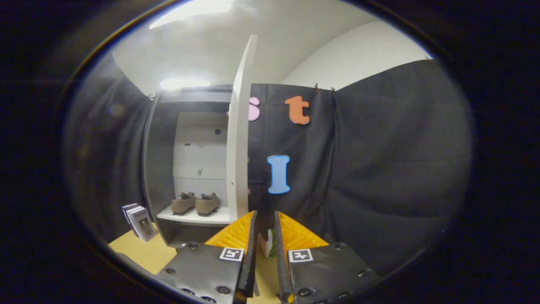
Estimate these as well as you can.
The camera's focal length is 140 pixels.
Input: Which lies at the greater depth: the spot at x=213, y=232 or the shoe cabinet at x=157, y=169?
Output: the spot at x=213, y=232
Input: Depth of the spot at x=316, y=249 from the viewer, in m?
Output: 0.069 meters
Input: Of the spot at x=175, y=144 and the spot at x=295, y=158, which one is farther from the camera?
Output: the spot at x=295, y=158
